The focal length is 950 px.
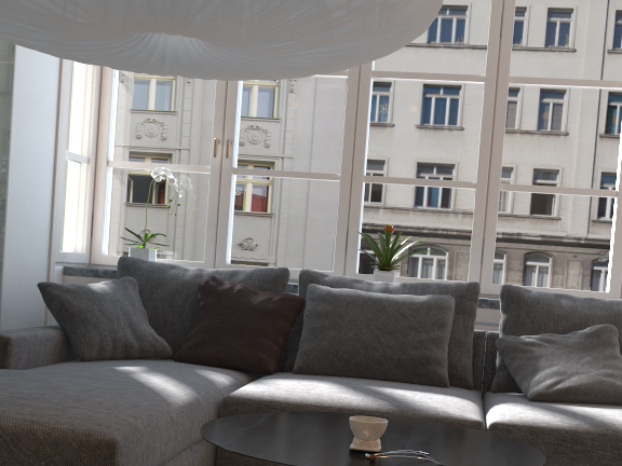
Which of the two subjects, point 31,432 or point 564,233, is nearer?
point 31,432

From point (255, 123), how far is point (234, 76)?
60.7 meters

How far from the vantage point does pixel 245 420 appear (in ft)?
8.16

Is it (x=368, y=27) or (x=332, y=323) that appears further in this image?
(x=332, y=323)

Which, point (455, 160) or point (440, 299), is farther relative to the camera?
point (455, 160)

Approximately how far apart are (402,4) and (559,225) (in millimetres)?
56434

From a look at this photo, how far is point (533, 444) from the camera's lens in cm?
323

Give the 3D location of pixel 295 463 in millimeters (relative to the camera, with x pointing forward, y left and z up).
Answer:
(1970, 33, -484)

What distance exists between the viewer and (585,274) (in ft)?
184

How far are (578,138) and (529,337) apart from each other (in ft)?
181

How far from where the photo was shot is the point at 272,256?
62.2 meters

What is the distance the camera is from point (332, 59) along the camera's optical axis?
2.69m

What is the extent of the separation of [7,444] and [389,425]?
1.03 metres

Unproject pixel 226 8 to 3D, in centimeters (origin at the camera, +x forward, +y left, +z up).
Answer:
(226, 19, 51)

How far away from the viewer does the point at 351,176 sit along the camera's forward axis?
195 inches

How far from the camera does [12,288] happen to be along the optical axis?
4300 millimetres

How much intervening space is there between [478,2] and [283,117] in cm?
1398

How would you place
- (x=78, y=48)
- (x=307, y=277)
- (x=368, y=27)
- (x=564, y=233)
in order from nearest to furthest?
(x=368, y=27) < (x=78, y=48) < (x=307, y=277) < (x=564, y=233)

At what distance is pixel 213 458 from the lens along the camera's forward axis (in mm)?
3427

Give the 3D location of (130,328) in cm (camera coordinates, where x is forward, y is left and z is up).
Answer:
(409, 78, -41)

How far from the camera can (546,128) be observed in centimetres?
5774

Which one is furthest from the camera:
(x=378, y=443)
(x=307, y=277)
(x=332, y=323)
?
(x=307, y=277)

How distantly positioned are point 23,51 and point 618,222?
290 centimetres
